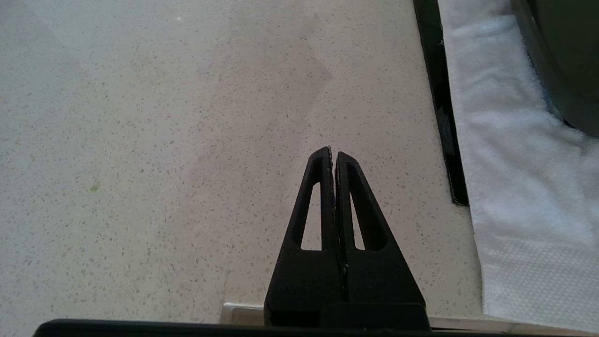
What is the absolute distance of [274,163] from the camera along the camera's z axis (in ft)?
0.810

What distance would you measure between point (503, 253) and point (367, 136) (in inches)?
5.22

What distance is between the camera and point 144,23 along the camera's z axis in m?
0.303

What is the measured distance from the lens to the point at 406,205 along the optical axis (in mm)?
234

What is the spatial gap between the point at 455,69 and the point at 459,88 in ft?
0.066

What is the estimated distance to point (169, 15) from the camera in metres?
0.306

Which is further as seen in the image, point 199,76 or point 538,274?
point 199,76

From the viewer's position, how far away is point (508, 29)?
0.932 feet

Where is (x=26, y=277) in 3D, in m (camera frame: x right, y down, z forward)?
(-0.194, 0.074, 0.215)

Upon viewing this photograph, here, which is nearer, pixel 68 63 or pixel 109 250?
pixel 109 250

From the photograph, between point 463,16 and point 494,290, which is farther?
point 463,16

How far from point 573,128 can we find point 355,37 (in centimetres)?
20.1

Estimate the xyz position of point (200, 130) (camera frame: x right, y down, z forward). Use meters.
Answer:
(-0.085, -0.035, 0.258)

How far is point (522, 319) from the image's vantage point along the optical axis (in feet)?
0.669

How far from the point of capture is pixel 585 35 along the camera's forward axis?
25.7 centimetres

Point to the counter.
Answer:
(164,141)

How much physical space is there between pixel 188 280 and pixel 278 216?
0.254 feet

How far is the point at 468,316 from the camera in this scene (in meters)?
0.206
